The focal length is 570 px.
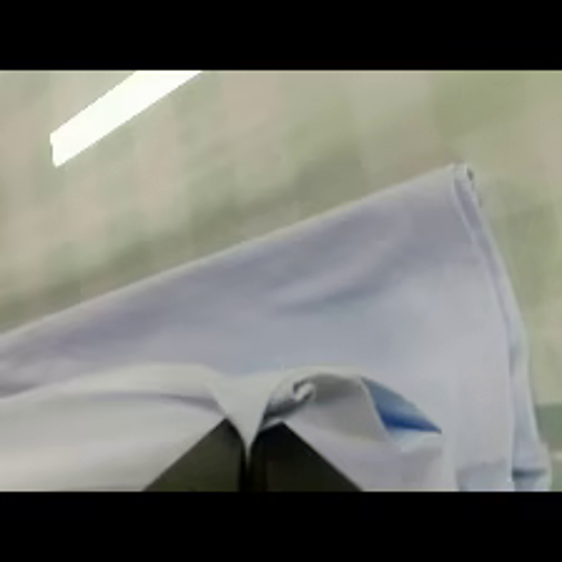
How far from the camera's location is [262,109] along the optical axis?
0.322 meters

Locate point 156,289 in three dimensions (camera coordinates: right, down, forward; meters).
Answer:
(-0.054, -0.014, 0.354)

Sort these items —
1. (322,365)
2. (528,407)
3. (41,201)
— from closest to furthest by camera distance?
(528,407)
(322,365)
(41,201)

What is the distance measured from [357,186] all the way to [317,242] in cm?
3.4

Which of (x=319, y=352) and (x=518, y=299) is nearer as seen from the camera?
(x=518, y=299)

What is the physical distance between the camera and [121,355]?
368mm

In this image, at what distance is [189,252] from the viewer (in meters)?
0.355

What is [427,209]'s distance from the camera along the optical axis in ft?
0.858

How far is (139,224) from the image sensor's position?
1.252 feet

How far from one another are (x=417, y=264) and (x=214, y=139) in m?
0.149

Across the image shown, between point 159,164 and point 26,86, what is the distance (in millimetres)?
172

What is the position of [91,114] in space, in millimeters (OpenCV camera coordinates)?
(-109, -142, 412)

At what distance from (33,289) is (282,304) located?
0.790 feet

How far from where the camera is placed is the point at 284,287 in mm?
303

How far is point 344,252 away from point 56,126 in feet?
0.892

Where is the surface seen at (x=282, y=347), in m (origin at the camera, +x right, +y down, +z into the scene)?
(0.020, 0.018, 0.305)

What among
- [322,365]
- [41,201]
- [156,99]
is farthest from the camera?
[41,201]

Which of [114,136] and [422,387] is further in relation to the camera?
[114,136]

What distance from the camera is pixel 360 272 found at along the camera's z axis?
0.912 ft

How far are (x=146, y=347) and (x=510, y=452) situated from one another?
211mm

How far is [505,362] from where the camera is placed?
242 millimetres

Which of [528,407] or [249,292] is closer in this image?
[528,407]

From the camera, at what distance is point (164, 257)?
0.368m
